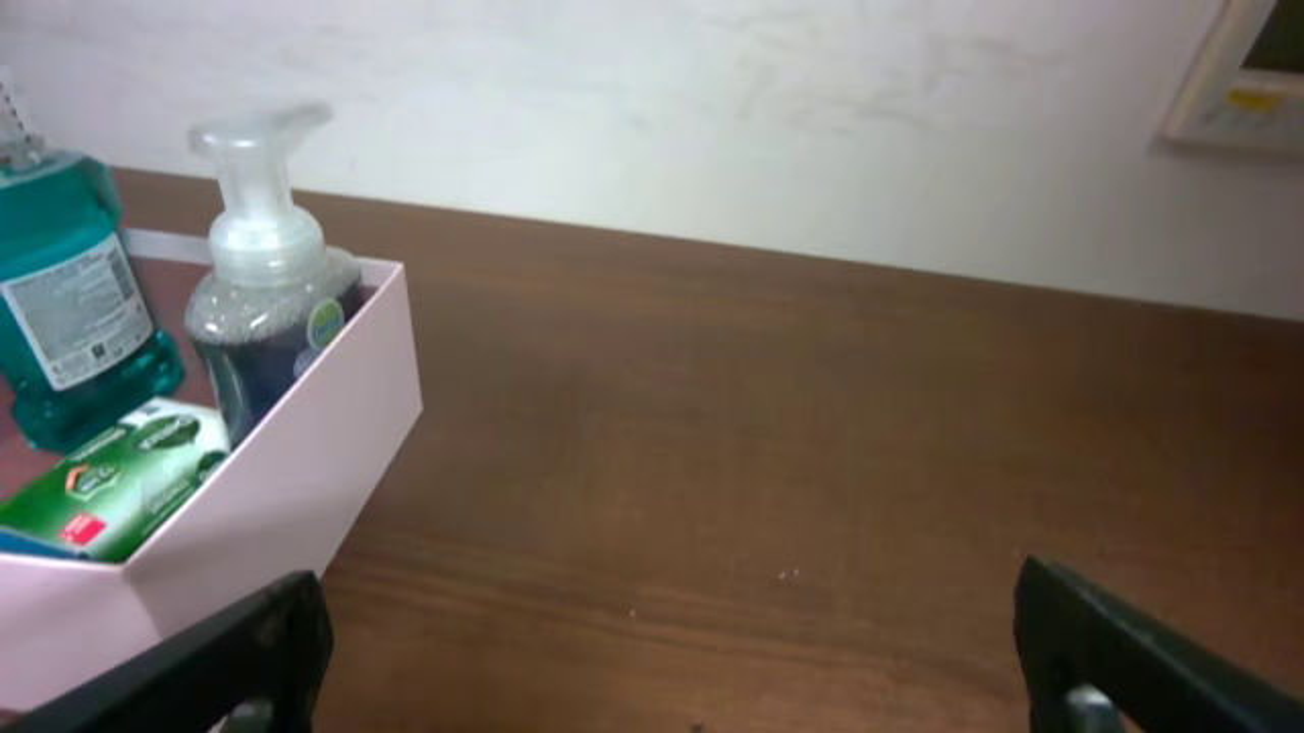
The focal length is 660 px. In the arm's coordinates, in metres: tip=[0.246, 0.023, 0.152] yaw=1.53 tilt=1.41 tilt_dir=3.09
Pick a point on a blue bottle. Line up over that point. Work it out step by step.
Blue bottle: at (88, 357)
Going straight down, the gripper lands: below the image
Error right in the image: about -0.256 m
Error up in the image: about 0.198 m
Image right, in the arm's axes = (cos(yaw), sin(yaw)) = (cos(1.53), sin(1.53)) = (0.041, 0.999)
Image up, in the arm's axes = (-sin(yaw), cos(yaw)) = (-0.999, 0.041)
Move = error right * image right + error up * image up = -0.256 * (0.041, 0.999) + 0.198 * (-0.999, 0.041) = (-0.208, -0.248) m
Target = tip + move = (0.246, 0.023) + (-0.208, -0.248) = (0.038, -0.225) m
Distance to move = sqrt((-0.208)^2 + (-0.248)^2) = 0.324 m
Lined up before the move (within 0.02 m)? 0.324 >= 0.02, so no
